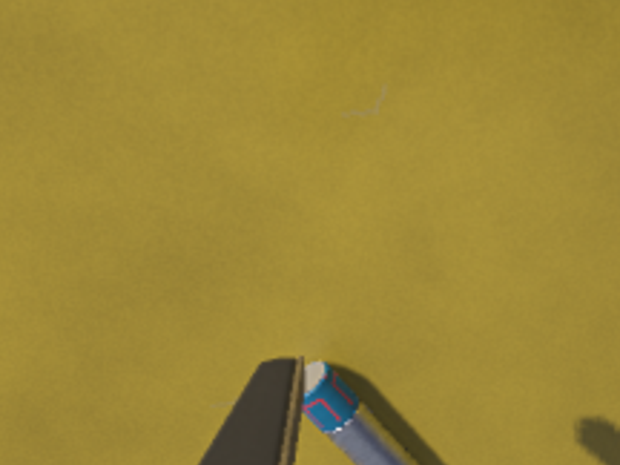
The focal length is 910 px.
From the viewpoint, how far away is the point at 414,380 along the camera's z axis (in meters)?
0.192

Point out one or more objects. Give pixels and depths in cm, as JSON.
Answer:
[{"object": "battery", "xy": [368, 443], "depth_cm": 19.0}]

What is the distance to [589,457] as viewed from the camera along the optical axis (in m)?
0.199

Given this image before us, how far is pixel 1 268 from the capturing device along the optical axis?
187mm

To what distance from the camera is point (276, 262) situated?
7.10 inches

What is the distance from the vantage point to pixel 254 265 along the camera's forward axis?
181mm
